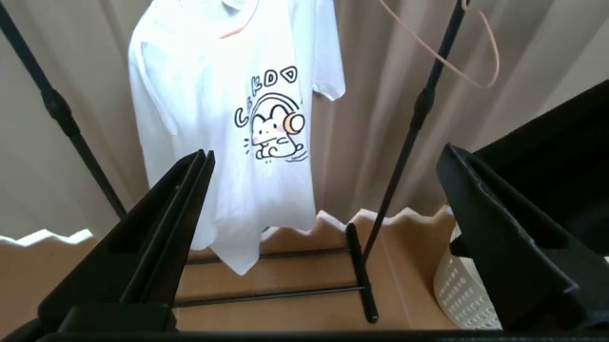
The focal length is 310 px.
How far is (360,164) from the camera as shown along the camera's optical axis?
110.7cm

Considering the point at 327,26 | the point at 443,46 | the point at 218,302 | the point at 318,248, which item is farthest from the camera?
the point at 318,248

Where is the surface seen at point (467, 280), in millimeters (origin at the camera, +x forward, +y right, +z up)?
(941, 507, -337)

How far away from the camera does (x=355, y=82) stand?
89.3cm

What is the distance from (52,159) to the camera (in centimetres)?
94.3

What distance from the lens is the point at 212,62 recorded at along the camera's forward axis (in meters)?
0.470

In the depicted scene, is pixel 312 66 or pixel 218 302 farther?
pixel 218 302

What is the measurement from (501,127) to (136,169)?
48.08 inches

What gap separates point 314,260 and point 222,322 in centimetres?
41.8

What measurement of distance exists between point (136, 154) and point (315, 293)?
79.8 cm

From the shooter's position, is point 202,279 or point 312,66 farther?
point 202,279

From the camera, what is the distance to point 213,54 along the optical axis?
1.530 ft

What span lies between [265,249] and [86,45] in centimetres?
93.2

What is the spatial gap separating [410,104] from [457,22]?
1.503 feet

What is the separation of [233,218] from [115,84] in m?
0.445

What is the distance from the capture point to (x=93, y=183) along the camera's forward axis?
1.048 m

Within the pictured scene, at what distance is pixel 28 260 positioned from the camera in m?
1.259

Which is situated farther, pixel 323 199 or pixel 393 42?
pixel 323 199

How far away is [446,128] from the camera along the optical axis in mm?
1056

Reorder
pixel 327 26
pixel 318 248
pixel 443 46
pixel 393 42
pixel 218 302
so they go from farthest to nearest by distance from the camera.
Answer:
pixel 318 248
pixel 218 302
pixel 393 42
pixel 327 26
pixel 443 46

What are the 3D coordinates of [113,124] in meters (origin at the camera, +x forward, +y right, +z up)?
(0.867, -0.517, 0.125)

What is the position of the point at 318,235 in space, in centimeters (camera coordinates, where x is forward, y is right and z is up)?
(137.7, 7.8, -28.6)

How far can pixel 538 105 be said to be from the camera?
3.291 ft
